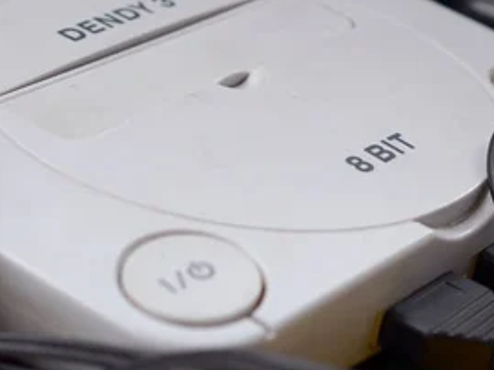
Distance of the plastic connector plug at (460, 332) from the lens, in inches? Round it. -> 19 in
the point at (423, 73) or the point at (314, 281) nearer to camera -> The point at (314, 281)
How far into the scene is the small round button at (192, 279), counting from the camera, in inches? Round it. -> 18 in
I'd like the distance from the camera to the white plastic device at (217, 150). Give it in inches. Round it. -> 20 in
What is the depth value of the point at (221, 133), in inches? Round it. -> 20 in
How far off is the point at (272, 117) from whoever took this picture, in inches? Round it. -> 21 in
